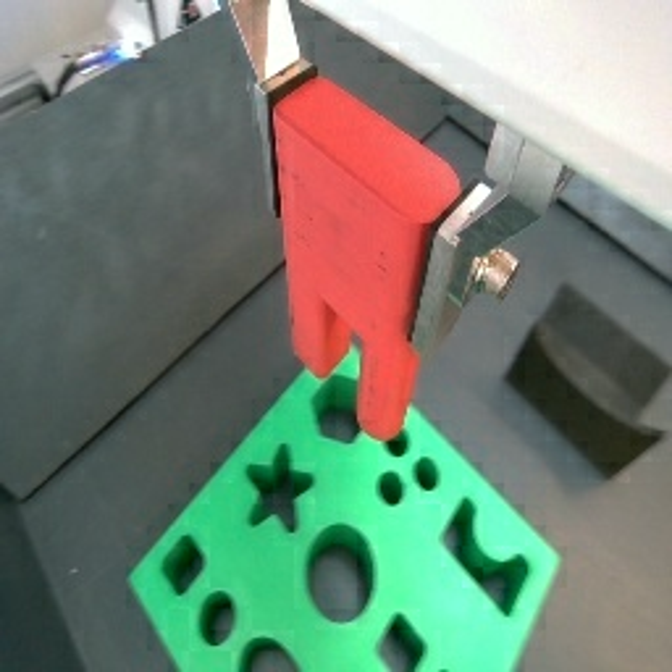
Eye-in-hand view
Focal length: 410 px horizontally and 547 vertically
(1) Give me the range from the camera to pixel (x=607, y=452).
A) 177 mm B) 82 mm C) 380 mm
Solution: C) 380 mm
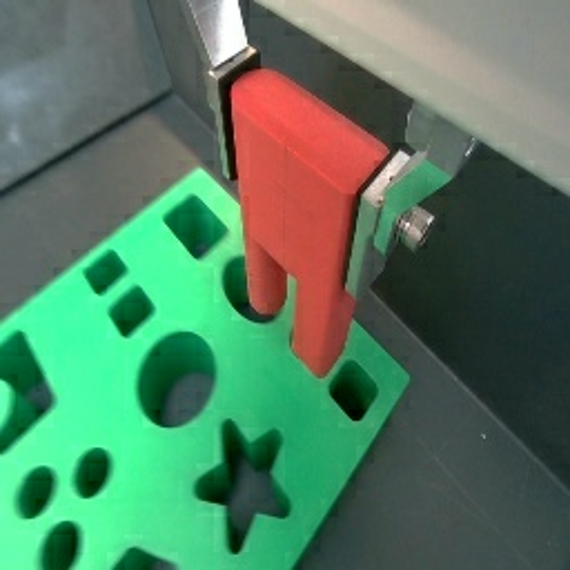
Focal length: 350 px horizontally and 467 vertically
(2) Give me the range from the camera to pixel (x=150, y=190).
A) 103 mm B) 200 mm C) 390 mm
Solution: C) 390 mm
